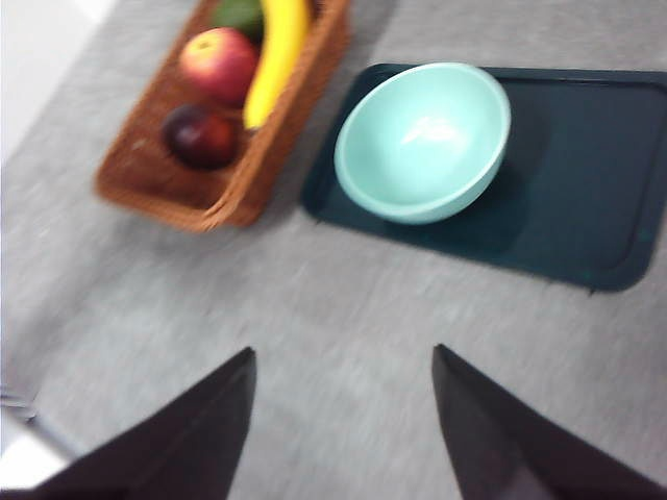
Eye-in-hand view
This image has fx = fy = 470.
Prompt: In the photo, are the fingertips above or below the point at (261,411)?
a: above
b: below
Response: a

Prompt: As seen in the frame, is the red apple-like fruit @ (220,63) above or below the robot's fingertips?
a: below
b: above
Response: b

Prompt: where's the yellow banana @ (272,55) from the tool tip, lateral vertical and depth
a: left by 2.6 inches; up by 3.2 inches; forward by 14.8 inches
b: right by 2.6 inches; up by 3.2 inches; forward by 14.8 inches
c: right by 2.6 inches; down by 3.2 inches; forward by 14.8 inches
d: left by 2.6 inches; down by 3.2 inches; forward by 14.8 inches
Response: a

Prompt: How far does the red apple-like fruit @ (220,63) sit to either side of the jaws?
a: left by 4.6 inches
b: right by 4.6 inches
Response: a

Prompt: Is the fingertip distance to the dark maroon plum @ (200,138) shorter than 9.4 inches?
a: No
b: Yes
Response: a

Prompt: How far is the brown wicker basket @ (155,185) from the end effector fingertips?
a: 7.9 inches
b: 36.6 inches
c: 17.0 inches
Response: c

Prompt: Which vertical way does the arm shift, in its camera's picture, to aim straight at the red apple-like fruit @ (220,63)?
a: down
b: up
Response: b

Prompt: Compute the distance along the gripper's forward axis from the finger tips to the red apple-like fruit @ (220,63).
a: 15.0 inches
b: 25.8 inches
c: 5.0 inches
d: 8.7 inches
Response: a

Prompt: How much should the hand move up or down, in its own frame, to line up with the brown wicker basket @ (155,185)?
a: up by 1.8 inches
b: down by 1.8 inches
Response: b

